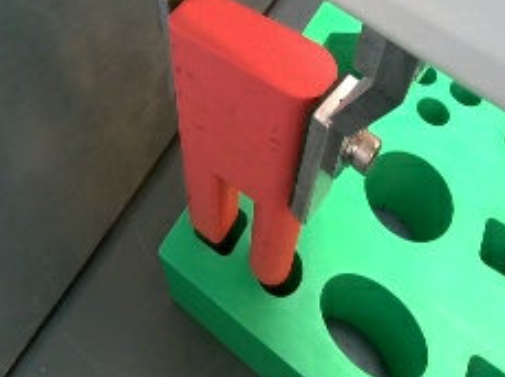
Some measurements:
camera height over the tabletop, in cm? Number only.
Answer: 22.8
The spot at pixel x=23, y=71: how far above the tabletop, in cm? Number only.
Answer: 8.3
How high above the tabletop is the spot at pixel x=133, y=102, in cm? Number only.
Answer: 3.7
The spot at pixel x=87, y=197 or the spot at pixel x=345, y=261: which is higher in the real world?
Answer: spot at pixel x=345, y=261
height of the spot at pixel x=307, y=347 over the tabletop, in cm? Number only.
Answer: 4.9
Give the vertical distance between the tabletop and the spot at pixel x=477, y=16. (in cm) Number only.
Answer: 19.2
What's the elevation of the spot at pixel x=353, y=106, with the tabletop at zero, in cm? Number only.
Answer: 15.7
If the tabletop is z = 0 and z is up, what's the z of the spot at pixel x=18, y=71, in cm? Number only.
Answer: 8.5
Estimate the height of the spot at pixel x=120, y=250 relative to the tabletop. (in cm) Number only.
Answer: 0.0
